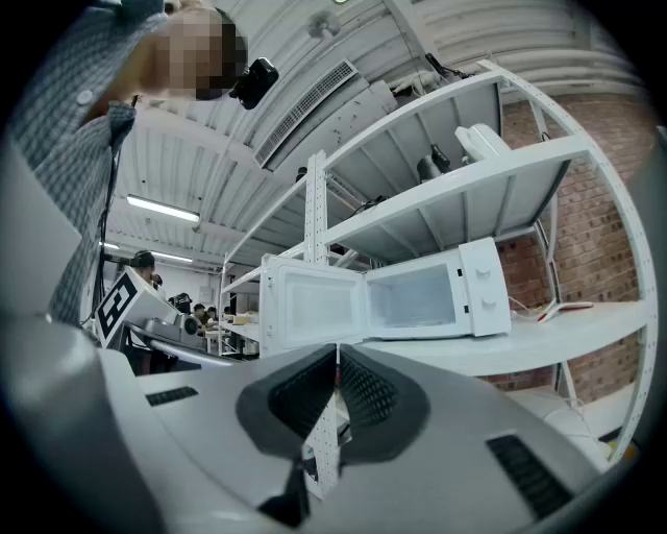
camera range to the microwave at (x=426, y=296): 0.64m
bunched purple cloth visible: no
